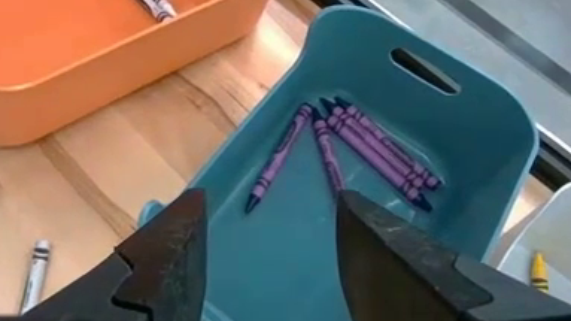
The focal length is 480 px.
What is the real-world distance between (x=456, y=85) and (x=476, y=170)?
5.5 centimetres

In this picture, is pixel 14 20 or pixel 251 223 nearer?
pixel 251 223

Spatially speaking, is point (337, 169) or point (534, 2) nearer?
point (337, 169)

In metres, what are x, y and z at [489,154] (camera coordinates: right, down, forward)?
(0.122, -0.004, 0.305)

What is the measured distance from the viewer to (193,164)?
320 mm

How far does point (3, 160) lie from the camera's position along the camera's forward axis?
11.75 inches

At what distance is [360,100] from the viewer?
34.9 centimetres

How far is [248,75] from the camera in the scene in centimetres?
35.8

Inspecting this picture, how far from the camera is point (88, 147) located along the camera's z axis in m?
0.313

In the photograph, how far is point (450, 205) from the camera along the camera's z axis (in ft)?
1.065

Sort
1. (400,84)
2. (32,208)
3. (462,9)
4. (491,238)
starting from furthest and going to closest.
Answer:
1. (462,9)
2. (400,84)
3. (32,208)
4. (491,238)

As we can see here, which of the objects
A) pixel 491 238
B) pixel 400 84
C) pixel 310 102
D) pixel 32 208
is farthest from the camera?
pixel 310 102

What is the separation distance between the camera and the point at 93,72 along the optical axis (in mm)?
268

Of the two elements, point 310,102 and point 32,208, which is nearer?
point 32,208

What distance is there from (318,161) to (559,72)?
1510 mm

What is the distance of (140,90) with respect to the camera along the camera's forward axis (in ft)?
1.108

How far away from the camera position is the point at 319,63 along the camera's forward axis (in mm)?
325

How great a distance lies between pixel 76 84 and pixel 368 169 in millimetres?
195

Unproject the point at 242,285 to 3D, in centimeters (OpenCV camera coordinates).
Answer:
(-2.6, 7.4, 28.9)

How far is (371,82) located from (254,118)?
0.307 ft

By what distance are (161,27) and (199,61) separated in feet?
0.274

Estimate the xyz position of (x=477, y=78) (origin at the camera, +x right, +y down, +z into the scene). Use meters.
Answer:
(0.111, -0.048, 0.291)

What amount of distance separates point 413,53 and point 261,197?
0.130 m
